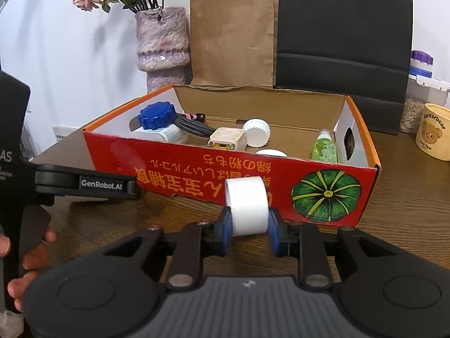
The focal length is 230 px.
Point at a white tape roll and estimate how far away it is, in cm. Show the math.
Position in the image: (245, 193)
Edge pixels: (244, 177), (250, 234)
Span in the image = √((250 - 244)² + (234 - 177)²) = 57 px
Actual span ≈ 3.7 cm
Distance from the camera = focal length × actual span / span in the image = 230 × 3.7 / 57 = 14.9 cm
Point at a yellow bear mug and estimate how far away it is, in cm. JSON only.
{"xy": [442, 128], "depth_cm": 29.0}
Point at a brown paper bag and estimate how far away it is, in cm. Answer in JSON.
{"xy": [231, 25], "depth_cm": 44.0}
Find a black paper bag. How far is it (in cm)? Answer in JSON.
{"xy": [345, 25], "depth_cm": 33.9}
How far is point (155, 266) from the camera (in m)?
0.07
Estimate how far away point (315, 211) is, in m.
0.20
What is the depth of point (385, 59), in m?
0.34
